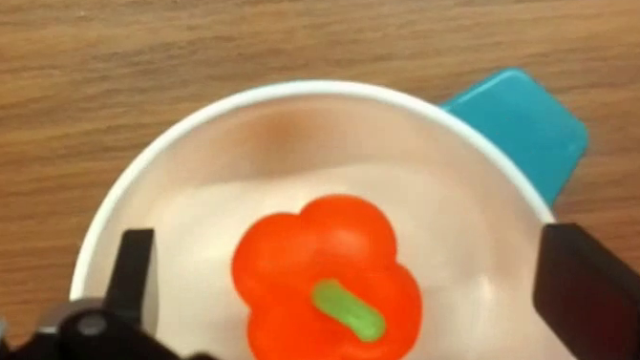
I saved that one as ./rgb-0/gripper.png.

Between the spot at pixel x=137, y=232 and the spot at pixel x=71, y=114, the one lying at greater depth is the spot at pixel x=71, y=114.
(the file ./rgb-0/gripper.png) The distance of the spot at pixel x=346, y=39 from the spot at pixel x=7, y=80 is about 116mm.
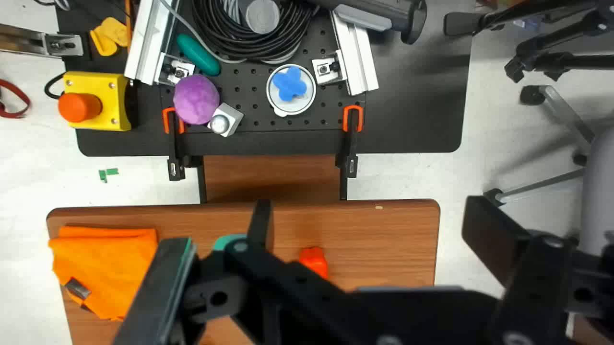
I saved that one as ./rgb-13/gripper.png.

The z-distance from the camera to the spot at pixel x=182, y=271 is 100mm.
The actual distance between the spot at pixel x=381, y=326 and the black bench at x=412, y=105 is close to 506mm.
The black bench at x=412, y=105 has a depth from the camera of 537mm.
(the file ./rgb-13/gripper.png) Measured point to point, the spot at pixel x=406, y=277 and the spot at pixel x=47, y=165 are 1384mm apart.
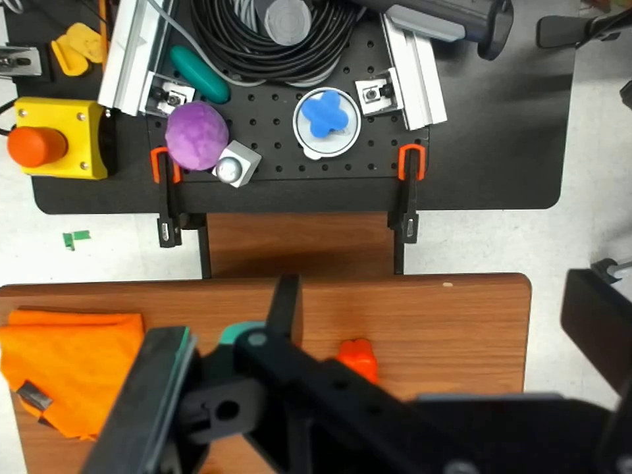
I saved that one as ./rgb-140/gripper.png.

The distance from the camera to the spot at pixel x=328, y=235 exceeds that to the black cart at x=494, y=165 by 203mm.
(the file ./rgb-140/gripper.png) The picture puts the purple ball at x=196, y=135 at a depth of 478mm.
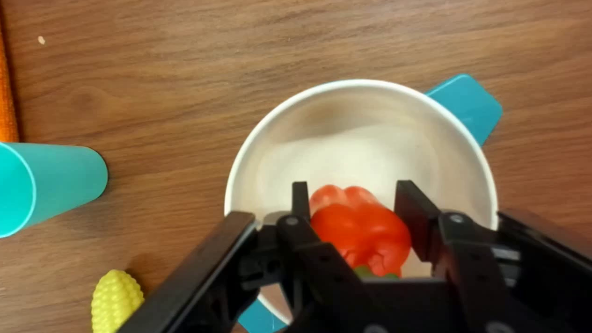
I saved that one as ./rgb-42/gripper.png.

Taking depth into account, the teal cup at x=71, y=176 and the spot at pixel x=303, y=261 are 168mm apart.
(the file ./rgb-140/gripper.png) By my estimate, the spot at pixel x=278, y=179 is 539mm from the camera.
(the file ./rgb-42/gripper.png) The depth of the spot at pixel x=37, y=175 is 172mm.
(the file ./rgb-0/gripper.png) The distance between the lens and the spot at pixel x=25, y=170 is 231mm.
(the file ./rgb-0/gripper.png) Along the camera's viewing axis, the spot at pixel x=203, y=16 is 231mm out.
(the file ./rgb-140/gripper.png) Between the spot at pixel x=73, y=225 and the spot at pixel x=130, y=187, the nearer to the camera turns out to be the spot at pixel x=130, y=187.
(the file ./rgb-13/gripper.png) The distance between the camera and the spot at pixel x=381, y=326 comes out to 72mm.
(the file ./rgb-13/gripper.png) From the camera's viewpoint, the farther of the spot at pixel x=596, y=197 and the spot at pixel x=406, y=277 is the spot at pixel x=596, y=197.
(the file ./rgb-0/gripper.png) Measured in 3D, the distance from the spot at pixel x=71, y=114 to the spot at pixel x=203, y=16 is 56mm.
